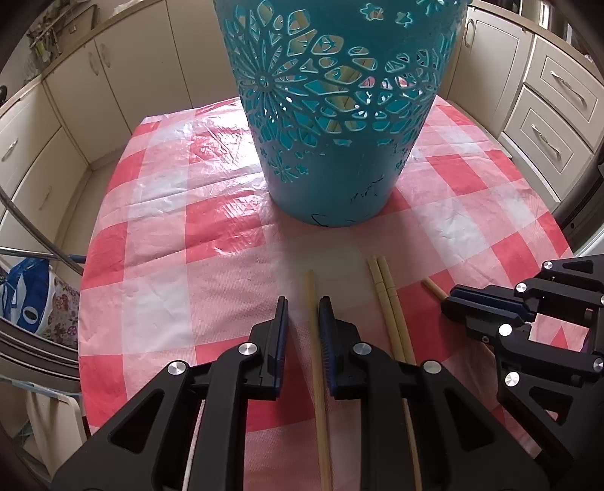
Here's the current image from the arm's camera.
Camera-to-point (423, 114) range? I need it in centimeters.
9cm
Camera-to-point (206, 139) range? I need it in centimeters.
22cm
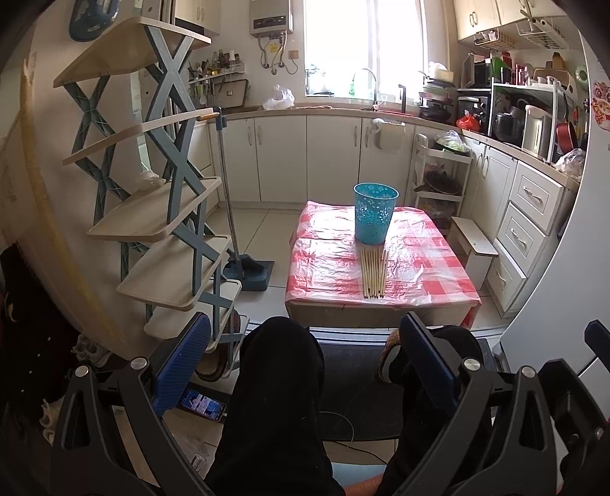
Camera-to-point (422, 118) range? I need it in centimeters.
158cm
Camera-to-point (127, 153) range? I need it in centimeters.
49cm
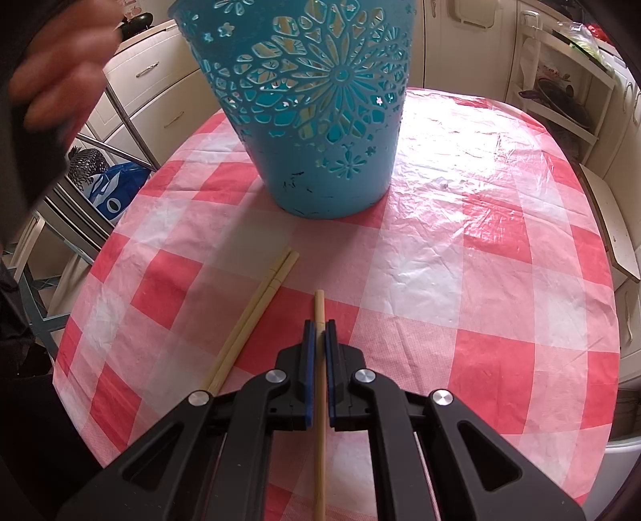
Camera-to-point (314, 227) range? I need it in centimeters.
17cm
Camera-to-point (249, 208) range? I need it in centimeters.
18cm
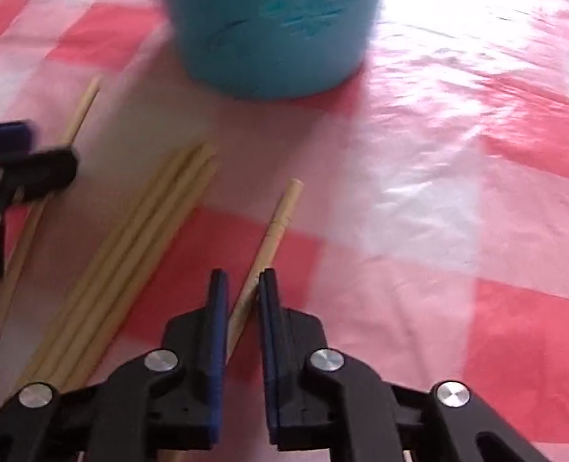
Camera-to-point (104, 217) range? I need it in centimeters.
14cm
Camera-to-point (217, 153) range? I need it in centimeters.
16cm
